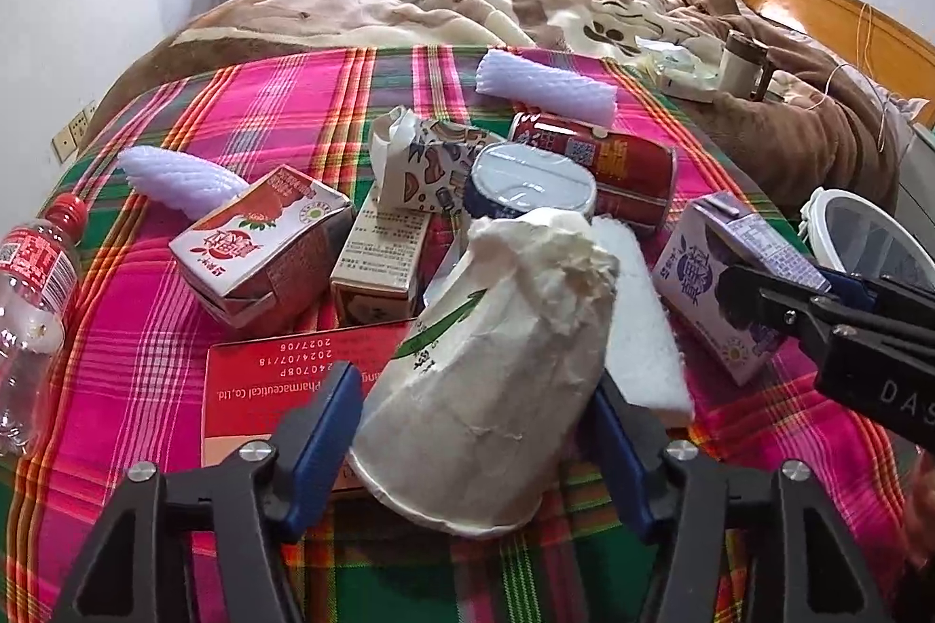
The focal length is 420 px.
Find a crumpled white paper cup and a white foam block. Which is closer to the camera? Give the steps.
Crumpled white paper cup: at (496, 382), depth ~ 8.9 cm
White foam block: at (637, 321), depth ~ 15.0 cm
Depths: 8.9 < 15.0
Closer to the camera: crumpled white paper cup
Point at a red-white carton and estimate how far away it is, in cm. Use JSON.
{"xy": [258, 244], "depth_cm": 14.8}
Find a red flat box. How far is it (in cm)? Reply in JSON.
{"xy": [273, 388], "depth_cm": 12.6}
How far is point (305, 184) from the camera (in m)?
0.18
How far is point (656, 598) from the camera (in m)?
0.04
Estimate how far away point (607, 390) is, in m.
0.10
